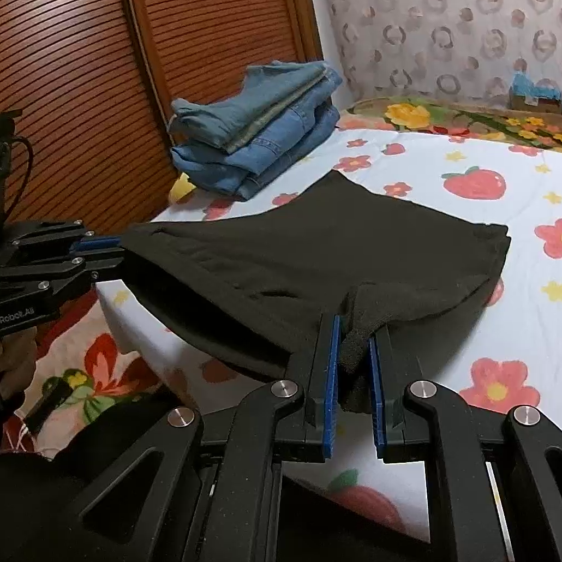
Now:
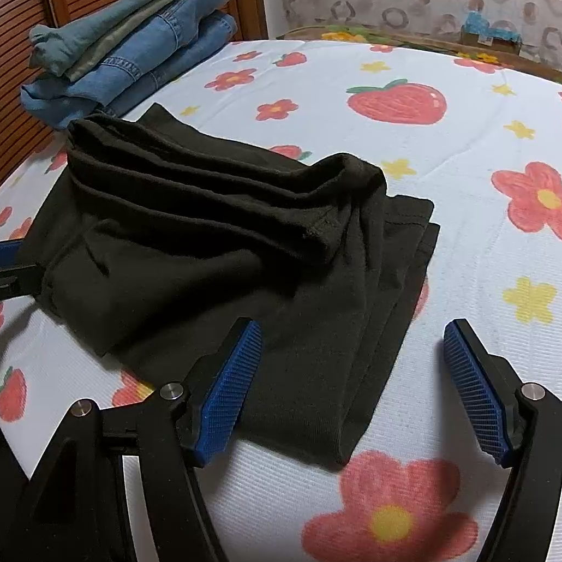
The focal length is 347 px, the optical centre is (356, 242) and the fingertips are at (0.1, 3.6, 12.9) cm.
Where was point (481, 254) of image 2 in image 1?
[528, 270]
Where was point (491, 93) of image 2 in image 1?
[535, 172]
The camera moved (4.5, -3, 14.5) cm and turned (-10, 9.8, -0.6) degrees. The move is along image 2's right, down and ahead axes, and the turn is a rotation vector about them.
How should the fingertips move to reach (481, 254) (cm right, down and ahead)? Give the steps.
Same point in image 1: (528, 270)
Lens distortion: too large to triangulate
Depth by eye ~ 15.8 cm
Right of the camera ~ 6.0 cm
Down from the camera ~ 0.6 cm
From the fingertips = (right, down, depth) - fingertips = (6.0, 0.6, 15.8) - (0.1, 3.6, 12.9) = (5.9, -3.0, 2.9) cm
Is that point where the fingertips would close? no
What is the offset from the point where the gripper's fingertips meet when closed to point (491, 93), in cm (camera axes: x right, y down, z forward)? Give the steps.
Same point in image 1: (535, 172)
Lens distortion: too large to triangulate
Depth by eye ~ 26.8 cm
Right of the camera ~ 11.9 cm
Down from the camera ~ -13.1 cm
From the fingertips = (right, down, depth) - fingertips = (11.9, -13.1, 26.8) - (0.1, 3.6, 12.9) = (11.8, -16.7, 13.9) cm
Is that point where the fingertips would close? no
